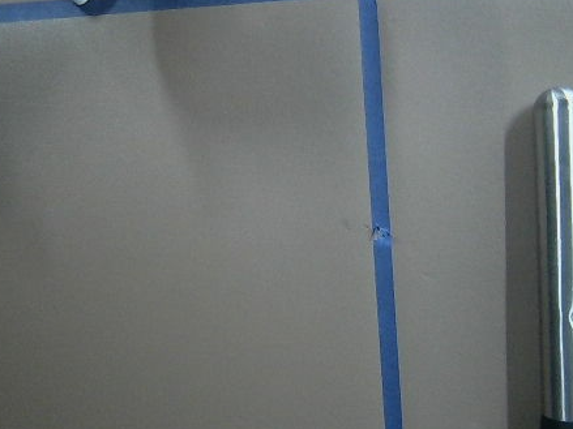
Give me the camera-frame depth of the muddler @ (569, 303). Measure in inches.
12.6 in
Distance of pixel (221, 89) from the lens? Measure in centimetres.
33.5 cm
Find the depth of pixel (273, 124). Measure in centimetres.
33.5 cm
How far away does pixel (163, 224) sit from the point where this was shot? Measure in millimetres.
336 mm
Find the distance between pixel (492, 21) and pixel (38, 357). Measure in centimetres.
31.2 cm
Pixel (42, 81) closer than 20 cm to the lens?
No
